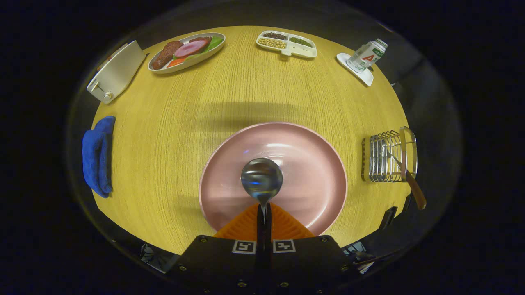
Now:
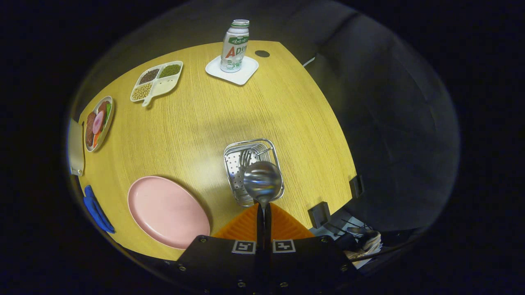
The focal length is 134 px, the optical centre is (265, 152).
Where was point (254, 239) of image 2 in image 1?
on the gripper
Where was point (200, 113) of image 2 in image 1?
[342, 91]
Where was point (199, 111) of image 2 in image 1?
[341, 89]
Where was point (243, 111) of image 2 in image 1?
[371, 107]
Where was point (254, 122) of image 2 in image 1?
[377, 120]
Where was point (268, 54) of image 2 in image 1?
[372, 68]
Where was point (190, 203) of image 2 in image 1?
[327, 177]
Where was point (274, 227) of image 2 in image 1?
on the gripper
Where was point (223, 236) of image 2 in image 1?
on the gripper
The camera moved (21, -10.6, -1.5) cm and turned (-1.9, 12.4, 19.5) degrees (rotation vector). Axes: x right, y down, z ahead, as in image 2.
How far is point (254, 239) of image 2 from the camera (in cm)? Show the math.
Match in image 1: it moves with the camera, so can't triangulate
Estimated depth ~ 7.8 cm
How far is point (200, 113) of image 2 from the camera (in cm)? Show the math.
Match in image 1: (342, 91)
Lens distortion: too large to triangulate
Estimated depth ~ 27.6 cm
